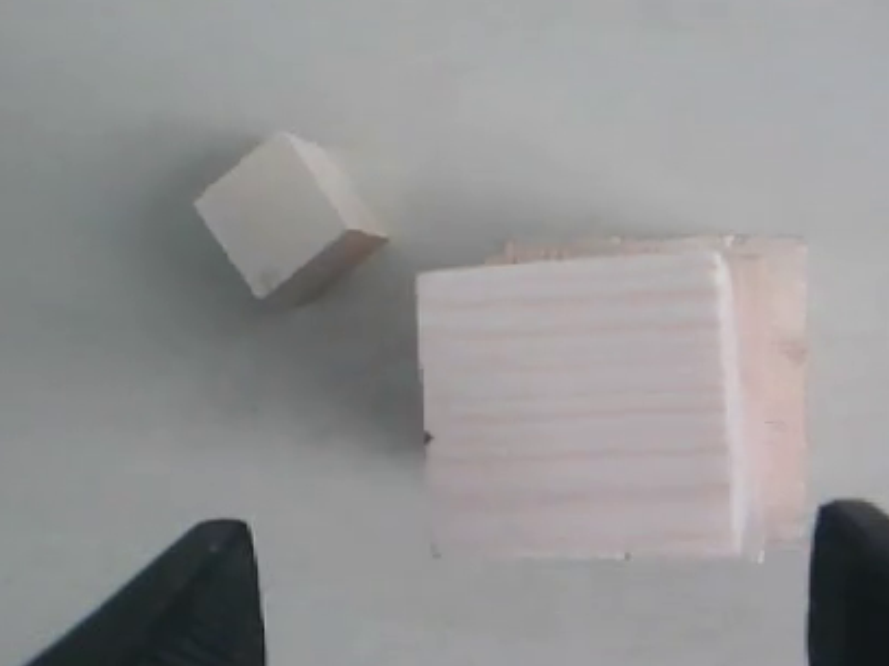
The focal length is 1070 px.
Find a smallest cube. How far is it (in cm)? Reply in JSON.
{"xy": [291, 215], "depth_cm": 35.0}
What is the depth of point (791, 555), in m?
0.11
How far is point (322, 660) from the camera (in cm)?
38.0
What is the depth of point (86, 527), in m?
0.40
